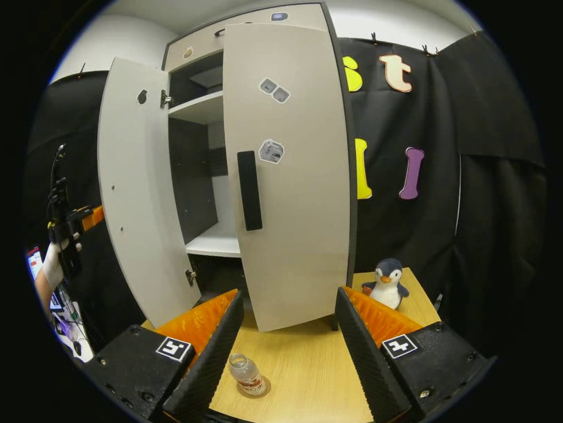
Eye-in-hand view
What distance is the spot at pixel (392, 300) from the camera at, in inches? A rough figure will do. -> 21in.
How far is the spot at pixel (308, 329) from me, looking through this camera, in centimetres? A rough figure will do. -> 57cm.
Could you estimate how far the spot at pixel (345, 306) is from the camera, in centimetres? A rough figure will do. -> 12cm.
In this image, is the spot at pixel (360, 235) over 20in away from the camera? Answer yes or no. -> Yes.
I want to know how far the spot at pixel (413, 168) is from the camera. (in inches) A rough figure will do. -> 35in.
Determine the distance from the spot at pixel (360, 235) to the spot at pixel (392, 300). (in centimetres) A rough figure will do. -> 52cm.
